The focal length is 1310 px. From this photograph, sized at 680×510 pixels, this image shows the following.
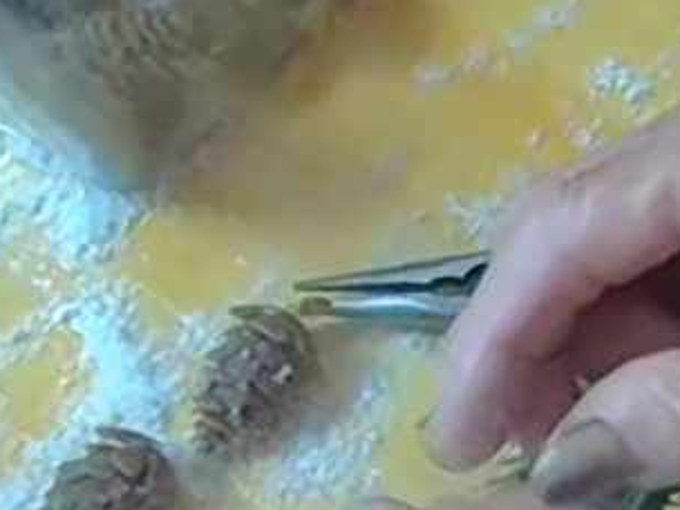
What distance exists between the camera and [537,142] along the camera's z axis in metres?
0.326

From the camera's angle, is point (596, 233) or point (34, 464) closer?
point (596, 233)

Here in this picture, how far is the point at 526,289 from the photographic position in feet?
0.685

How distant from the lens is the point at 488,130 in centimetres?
32.9

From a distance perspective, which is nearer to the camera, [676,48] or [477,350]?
[477,350]

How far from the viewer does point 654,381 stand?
202mm

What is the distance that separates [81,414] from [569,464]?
145 millimetres

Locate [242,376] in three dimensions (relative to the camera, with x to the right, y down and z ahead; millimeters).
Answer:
(-21, 27, 291)

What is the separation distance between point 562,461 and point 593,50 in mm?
160

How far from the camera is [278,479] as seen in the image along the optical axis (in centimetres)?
30.2

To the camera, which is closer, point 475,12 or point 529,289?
point 529,289

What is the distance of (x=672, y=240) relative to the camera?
20.5 centimetres

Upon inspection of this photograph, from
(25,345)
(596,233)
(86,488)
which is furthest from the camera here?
(25,345)

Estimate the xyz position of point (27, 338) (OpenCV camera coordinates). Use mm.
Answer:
(-75, 20, 322)

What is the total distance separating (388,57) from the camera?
0.344 meters

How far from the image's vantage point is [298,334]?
0.298 m

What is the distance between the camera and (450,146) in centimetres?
32.9

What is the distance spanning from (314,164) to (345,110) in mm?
17

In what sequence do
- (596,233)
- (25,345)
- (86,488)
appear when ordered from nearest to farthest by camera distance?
1. (596,233)
2. (86,488)
3. (25,345)

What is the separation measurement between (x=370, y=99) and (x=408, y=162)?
0.022 metres

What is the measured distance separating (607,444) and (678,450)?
0.011 metres

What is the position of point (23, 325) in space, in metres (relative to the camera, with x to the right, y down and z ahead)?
(-0.076, 0.017, 0.323)

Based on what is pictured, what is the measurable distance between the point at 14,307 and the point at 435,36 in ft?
0.416
